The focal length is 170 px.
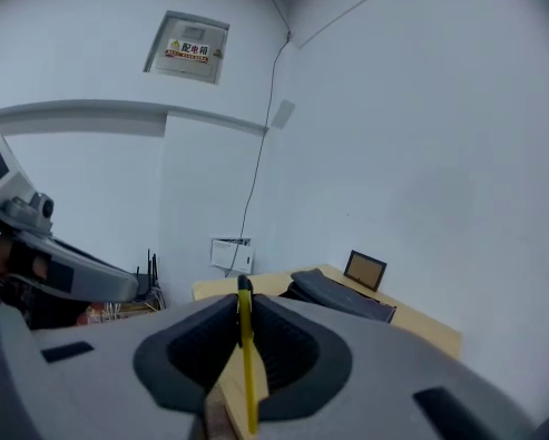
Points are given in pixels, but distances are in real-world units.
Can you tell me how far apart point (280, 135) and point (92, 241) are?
4.728 feet

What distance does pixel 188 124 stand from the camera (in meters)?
0.825

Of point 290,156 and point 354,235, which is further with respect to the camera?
point 290,156

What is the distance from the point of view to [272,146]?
44.30 inches

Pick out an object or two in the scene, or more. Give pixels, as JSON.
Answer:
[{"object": "yellow utility knife", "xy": [248, 369]}]

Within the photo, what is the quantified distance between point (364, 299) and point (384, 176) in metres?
0.444

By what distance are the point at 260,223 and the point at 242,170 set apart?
395mm

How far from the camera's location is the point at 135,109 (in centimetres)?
66.0

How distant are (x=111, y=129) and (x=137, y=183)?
14.76 inches

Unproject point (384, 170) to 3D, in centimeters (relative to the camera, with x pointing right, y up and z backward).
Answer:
(42.0, 17.8, -58.0)

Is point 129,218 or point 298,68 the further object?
point 298,68

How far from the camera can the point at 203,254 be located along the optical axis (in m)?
1.038

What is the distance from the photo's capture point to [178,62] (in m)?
0.681

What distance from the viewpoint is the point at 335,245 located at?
76.1 centimetres

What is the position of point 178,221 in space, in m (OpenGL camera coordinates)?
(-0.578, -0.010, -0.913)

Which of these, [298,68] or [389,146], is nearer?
[389,146]

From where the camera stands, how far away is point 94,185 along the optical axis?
635 millimetres

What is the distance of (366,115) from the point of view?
61.4cm
